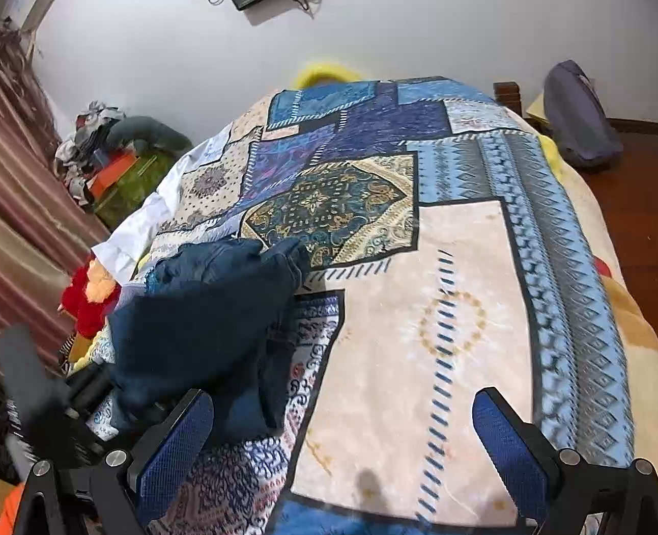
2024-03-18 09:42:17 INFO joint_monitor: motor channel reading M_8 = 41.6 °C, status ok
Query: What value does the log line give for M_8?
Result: The log line gives M_8 as 41.6 °C.
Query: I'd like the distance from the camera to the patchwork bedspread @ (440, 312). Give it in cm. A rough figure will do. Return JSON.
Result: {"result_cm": 23}
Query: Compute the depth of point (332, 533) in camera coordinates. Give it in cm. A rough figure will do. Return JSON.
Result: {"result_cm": 15}
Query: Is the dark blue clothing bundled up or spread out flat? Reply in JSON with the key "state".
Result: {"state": "bundled up"}
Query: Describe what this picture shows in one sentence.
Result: A robot's grippers reach over a bed with a patchwork cover and a heap of dark blue clothing on it, with a curtain and a pile of other items to the left.
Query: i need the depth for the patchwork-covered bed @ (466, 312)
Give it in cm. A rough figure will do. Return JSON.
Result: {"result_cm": 22}
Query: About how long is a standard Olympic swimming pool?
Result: 50 metres
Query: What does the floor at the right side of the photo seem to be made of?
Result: The floor seems to be made of dark reddish-brown wood.
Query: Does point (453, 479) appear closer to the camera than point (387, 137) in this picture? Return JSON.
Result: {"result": true}
